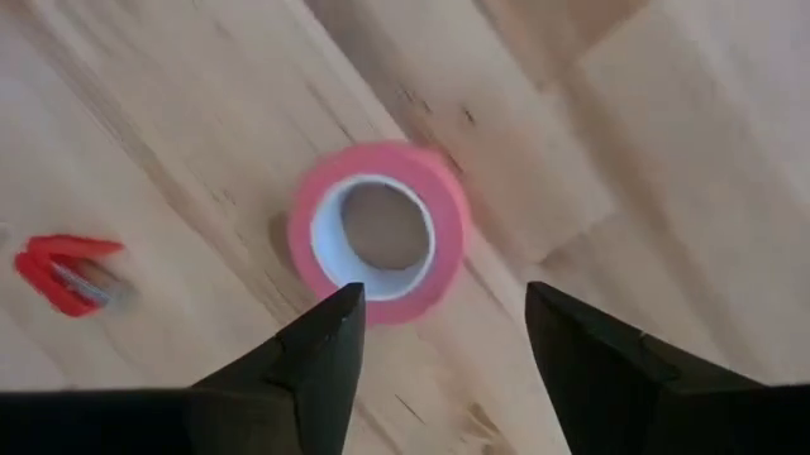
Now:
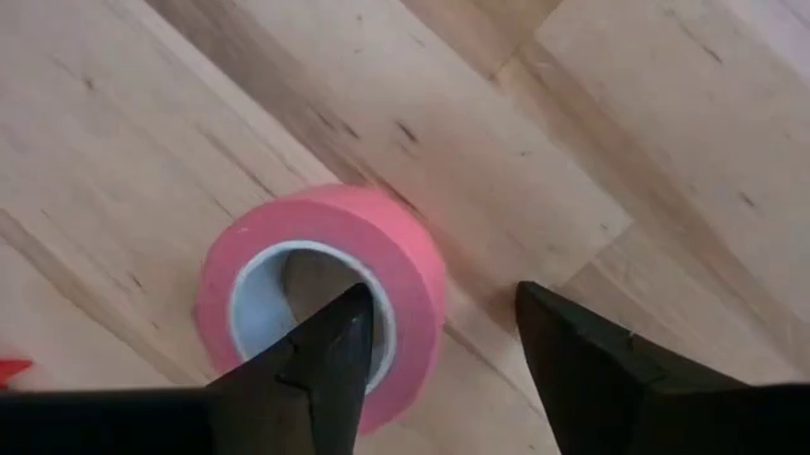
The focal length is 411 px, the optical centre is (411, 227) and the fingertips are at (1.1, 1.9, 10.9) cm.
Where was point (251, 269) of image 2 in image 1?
[333, 193]
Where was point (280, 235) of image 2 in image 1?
[360, 170]
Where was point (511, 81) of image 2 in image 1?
[554, 93]
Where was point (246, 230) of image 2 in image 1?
[333, 164]
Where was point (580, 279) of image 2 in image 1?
[574, 243]
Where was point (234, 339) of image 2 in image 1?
[313, 250]
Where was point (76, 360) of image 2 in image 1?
[162, 252]
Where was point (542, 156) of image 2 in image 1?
[564, 150]
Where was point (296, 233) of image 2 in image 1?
[374, 170]
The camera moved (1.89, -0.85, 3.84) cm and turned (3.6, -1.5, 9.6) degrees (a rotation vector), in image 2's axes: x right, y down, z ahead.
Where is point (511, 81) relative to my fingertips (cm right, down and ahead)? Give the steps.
Match in image 1: (554, 93)
Lens distortion: small
Corrected for the turn = (554, 93) rotated by (-3.6, 1.5, -9.6) degrees = (541, 97)
Disparity in x = 541 − 511 = 30 px
Pixels from centre = 541 − 411 = 130 px
Depth = (focal length × move right − pixels from centre × move ahead) / disparity = (411 × 1.89 − 130 × 3.84) / 30 = (776.79 − 499.2) / 30 = 277.59 / 30 = 9.3 cm
Right of the camera = (x − centre x) × depth / focal length = (511 − 411) × 9.3 / 411 = 2.3 cm
Down from the camera = (y − centre y) × depth / focal length = (81 − 227) × 9.3 / 411 = -3.3 cm
Offset = (right, down, depth) − fingertips = (2.3, -3.3, 9.3) − (1.1, 1.9, 10.9) = (1.2, -5.2, -1.6) cm
Between the fingers? no
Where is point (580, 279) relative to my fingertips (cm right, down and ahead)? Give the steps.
Match in image 1: (574, 243)
Lens distortion: small
Corrected for the turn = (574, 243) rotated by (-3.6, 1.5, -9.6) degrees = (590, 240)
Disparity in y = 240 − 279 = -39 px
Pixels from centre = 240 − 227 = 13 px
Depth = (focal length × move down − pixels from centre × move ahead) / disparity = (411 × (-0.85) − 13 × 3.84) / (-39) = (-349.35 − 49.92) / (-39) = -399.27 / (-39) = 10.2 cm
Right of the camera = (x − centre x) × depth / focal length = (580 − 411) × 10.2 / 411 = 4.2 cm
Down from the camera = (y − centre y) × depth / focal length = (279 − 227) × 10.2 / 411 = 1.3 cm
Offset = (right, down, depth) − fingertips = (4.2, 1.3, 10.2) − (1.1, 1.9, 10.9) = (3.1, -0.6, -0.7) cm
Between the fingers? maybe
